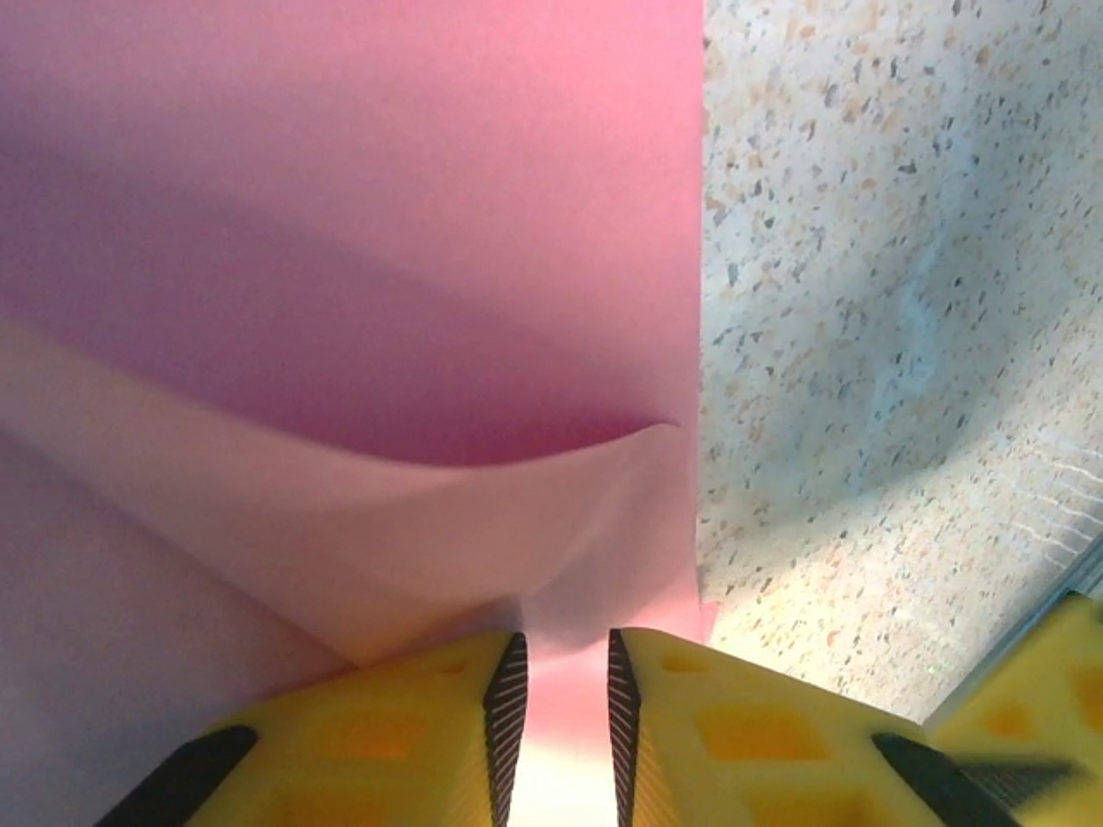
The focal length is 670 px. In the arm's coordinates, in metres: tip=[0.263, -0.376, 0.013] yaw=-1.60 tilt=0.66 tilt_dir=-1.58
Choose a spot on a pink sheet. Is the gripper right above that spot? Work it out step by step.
Pink sheet: pixel (362, 257)
Where the gripper would land: (545, 644)
Offset right in the picture ≈ -0.020 m
Offset up in the picture ≈ 0.057 m
Picture right, in the arm's axes = (cos(yaw), sin(yaw)) = (cos(-1.60), sin(-1.60)) = (-0.029, -1.000)
Picture up, in the arm's axes = (-sin(yaw), cos(yaw)) = (1.000, -0.029)
Move = offset right × picture right + offset up × picture up = -0.020 × (-0.029, -1.000) + 0.057 × (1.000, -0.029) = (0.058, 0.018) m
Target = tip + move = (0.263, -0.376) + (0.058, 0.018) = (0.321, -0.358) m
Length of the move = √(0.058² + 0.018²) = 0.061 m
Lined up (within 0.02 m)? 0.061 ≥ 0.02, so no
